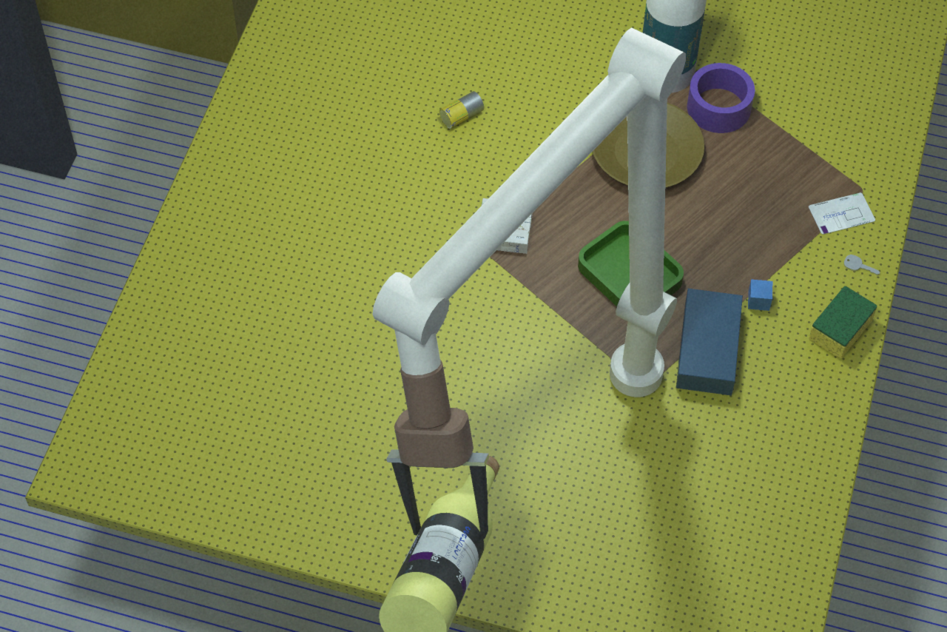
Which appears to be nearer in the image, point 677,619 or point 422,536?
point 422,536

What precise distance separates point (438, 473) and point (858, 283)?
68.0cm

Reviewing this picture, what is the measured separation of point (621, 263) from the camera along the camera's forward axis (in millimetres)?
2776

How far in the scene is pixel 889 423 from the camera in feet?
11.207

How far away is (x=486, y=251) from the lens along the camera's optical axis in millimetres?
2005

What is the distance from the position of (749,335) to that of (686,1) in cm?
49.5

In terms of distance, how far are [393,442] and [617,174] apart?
551 mm

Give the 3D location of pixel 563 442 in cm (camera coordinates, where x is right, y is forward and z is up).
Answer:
(12.3, 262.2, -17.3)

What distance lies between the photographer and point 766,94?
295.2 centimetres

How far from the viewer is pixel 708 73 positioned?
114.90 inches

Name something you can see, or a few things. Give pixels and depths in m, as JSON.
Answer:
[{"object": "sponge", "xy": [843, 322], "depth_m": 2.683}]

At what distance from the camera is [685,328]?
267.4 centimetres

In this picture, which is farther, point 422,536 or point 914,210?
point 914,210

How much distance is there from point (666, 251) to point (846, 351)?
0.981 ft

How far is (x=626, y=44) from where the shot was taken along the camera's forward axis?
77.18 inches

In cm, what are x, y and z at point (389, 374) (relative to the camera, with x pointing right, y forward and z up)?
(-11.8, 267.7, -8.2)

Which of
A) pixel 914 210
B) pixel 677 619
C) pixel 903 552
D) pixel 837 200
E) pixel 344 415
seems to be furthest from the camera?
pixel 914 210

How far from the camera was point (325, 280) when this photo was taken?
9.061 feet
